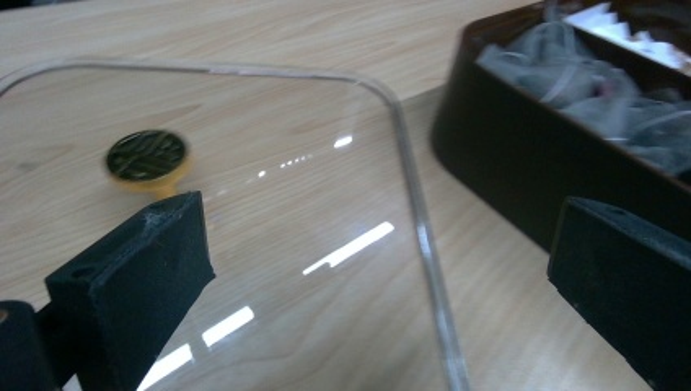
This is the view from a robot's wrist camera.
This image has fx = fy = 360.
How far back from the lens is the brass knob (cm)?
Roughly 14.6 centimetres from the viewpoint.
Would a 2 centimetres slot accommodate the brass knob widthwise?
no
